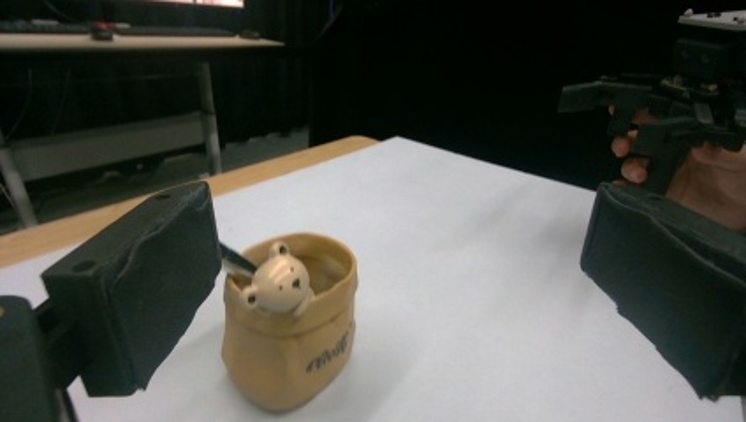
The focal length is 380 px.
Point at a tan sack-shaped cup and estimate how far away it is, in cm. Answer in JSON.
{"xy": [285, 340], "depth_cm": 20.2}
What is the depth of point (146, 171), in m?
2.017
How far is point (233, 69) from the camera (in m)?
2.248
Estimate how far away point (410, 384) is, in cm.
25.2
